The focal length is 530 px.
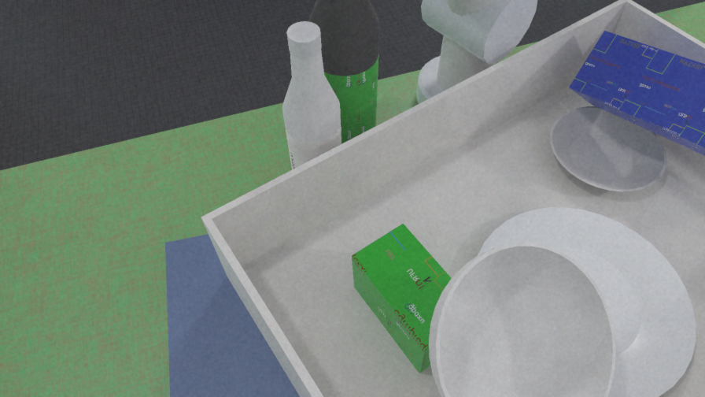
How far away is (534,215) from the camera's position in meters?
0.61

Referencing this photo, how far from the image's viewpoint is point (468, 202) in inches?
25.14

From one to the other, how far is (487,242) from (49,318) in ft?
1.58

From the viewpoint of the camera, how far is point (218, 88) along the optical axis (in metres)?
1.72

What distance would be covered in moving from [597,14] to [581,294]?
1.286 feet

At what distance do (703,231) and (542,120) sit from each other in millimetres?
234

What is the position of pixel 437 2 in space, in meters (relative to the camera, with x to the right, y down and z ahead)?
(0.099, -0.228, 0.612)

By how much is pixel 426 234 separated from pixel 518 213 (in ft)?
0.38

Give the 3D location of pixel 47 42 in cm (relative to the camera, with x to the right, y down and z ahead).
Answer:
(-108.1, -55.4, 186.3)

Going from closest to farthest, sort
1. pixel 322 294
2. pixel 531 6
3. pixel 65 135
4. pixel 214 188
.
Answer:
pixel 322 294 → pixel 531 6 → pixel 214 188 → pixel 65 135

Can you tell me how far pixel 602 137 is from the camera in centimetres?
69.2

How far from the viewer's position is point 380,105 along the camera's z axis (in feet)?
2.43

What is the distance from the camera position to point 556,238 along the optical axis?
0.60 meters

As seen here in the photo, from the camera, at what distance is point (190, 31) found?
74.50 inches

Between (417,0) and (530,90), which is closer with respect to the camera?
(530,90)

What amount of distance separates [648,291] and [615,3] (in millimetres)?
366

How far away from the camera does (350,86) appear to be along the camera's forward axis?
568 millimetres

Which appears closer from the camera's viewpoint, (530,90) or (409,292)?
(409,292)

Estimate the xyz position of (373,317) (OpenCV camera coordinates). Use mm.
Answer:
(22, 126, 554)

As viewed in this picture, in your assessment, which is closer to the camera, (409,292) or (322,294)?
(409,292)

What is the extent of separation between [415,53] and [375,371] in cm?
146.8

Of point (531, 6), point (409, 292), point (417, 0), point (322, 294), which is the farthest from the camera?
point (417, 0)

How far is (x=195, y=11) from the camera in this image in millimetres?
1960
